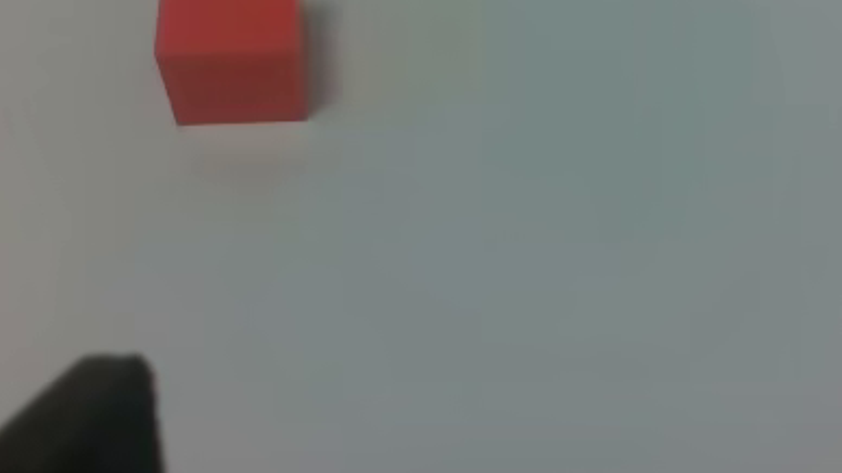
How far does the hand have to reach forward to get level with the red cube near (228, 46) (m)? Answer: 0.255 m.
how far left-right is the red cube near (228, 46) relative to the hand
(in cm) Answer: 7.6 cm left.
